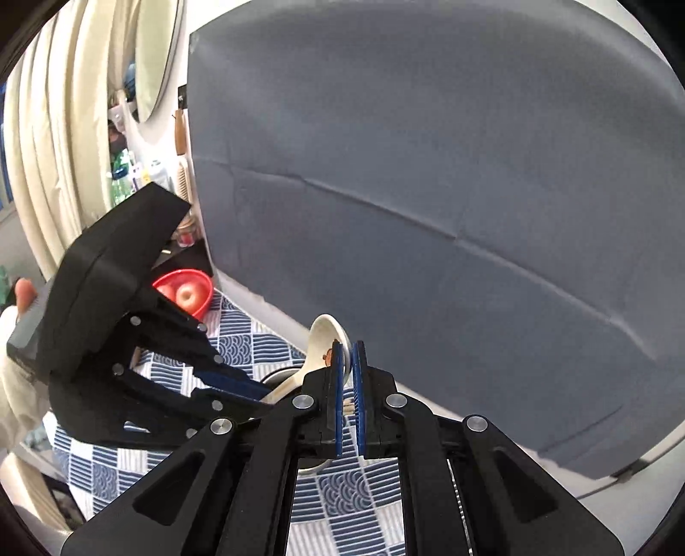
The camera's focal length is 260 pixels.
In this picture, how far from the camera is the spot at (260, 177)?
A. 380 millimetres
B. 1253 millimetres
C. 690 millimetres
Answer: A.
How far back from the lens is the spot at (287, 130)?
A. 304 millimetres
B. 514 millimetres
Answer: A.
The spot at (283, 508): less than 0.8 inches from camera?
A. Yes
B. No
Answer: B.
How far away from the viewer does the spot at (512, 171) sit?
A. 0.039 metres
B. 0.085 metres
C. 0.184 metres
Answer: C.
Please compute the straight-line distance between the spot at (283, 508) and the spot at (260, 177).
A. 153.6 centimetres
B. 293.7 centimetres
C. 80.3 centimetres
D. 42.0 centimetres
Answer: D.
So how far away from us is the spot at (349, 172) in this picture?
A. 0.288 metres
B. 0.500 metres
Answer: A.
